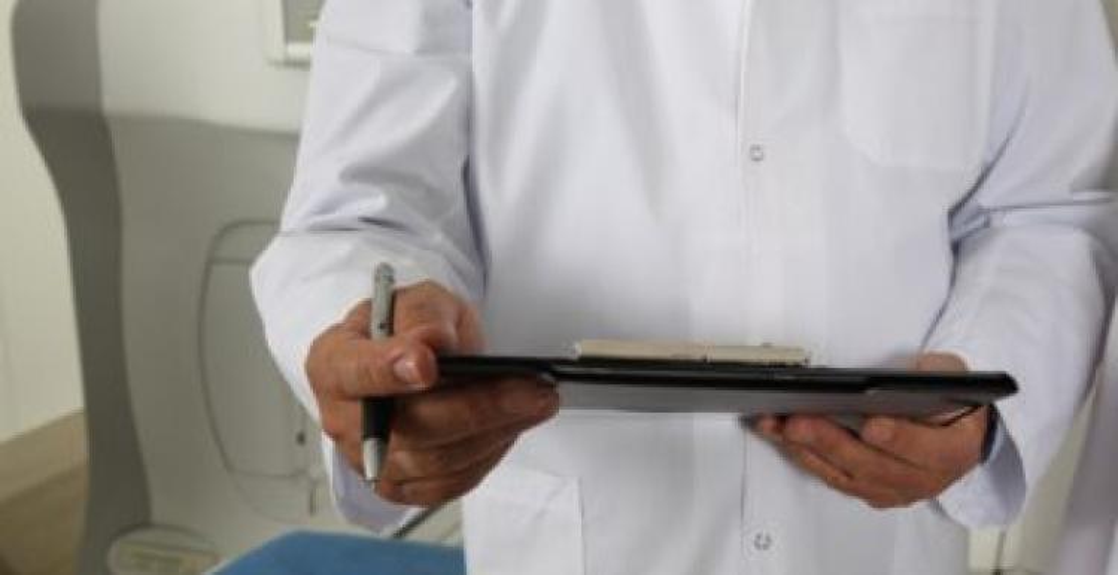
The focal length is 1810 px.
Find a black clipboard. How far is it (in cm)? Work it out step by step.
Location: (743, 388)
Endpoints: (443, 374), (1015, 392)
Size in pixels = sqrt((1015 - 443)^2 + (392 - 374)^2) = 572 px
Real size ≈ 32.1 cm
Depth = focal length * real size / size in pixels = 1810 * 32.1 / 572 = 101.6 cm
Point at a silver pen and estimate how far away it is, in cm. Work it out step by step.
Location: (377, 404)
Endpoints: (371, 481), (385, 264)
Size in pixels = sqrt((385 - 371)^2 + (481 - 264)^2) = 217 px
Real size ≈ 12.3 cm
Depth = focal length * real size / size in pixels = 1810 * 12.3 / 217 = 102.6 cm
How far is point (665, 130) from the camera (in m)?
1.320
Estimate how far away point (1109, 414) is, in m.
1.313
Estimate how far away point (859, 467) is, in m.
1.186
